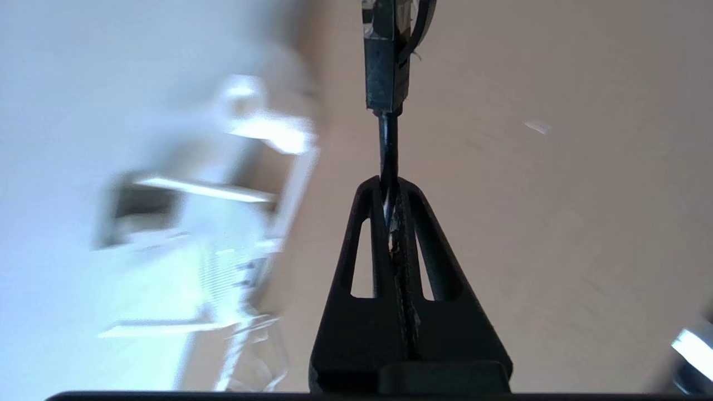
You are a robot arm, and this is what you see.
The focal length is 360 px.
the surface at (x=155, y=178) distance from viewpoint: 458 mm
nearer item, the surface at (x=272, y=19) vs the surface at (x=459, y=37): the surface at (x=459, y=37)
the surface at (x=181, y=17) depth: 425 mm
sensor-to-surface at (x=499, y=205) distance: 360 mm
